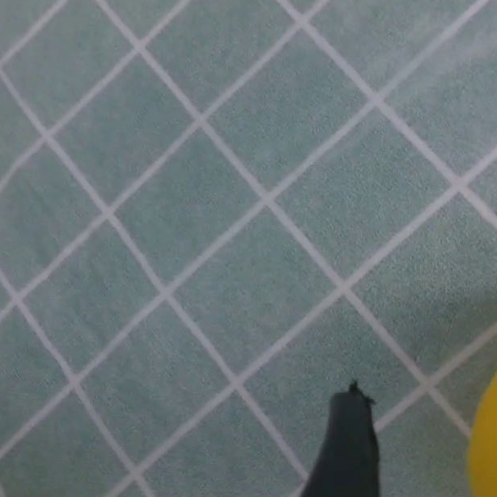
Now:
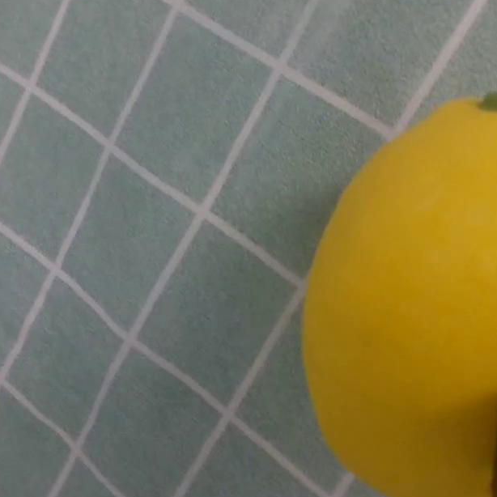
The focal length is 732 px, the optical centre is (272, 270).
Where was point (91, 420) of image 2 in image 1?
[99, 356]
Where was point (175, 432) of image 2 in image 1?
[179, 385]
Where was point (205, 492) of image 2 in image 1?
[191, 445]
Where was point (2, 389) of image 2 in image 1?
[15, 307]
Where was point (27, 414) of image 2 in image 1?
[33, 336]
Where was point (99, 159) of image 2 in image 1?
[186, 130]
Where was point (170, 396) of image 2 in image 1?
[185, 351]
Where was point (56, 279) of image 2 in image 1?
[106, 222]
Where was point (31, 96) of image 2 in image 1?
[137, 59]
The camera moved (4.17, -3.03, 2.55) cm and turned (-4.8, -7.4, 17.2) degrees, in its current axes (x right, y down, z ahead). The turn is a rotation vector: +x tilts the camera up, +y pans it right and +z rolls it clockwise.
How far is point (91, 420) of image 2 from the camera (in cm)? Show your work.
Same point in image 1: (99, 356)
Lens distortion: small
Without the rotation = (99, 356) rotated by (4.8, 7.4, -17.2) degrees = (219, 326)
Disparity in x = 219 - 91 = 128 px
Pixels from centre = 219 - 272 = -53 px
Depth = (focal length × move right - pixels from centre × move ahead) / disparity = (732 × 4.17 - (-53) × 2.55) / 128 = (3052.44 - (-135.15)) / 128 = 3187.59 / 128 = 24.9 cm
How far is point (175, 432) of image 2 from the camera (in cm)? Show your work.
Same point in image 1: (179, 385)
Lens distortion: small
Without the rotation = (179, 385) rotated by (4.8, 7.4, -17.2) degrees = (302, 331)
Disparity in x = 302 - 175 = 127 px
Pixels from centre = 302 - 272 = 30 px
Depth = (focal length × move right - pixels from centre × move ahead) / disparity = (732 × 4.17 - 30 × 2.55) / 127 = (3052.44 - 76.5) / 127 = 2975.94 / 127 = 23.4 cm
